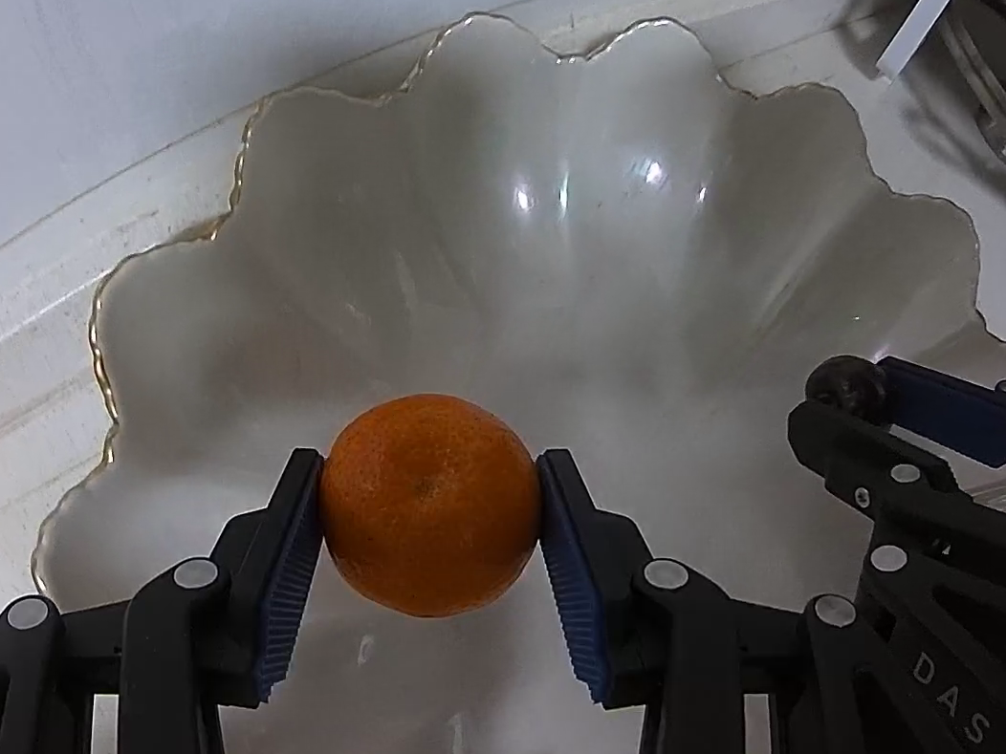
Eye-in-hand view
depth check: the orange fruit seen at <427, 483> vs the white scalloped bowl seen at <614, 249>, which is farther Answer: white scalloped bowl
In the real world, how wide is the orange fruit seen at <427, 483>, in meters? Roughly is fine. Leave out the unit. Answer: 0.04
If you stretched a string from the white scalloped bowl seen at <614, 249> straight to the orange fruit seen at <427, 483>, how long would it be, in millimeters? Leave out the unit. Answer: 122
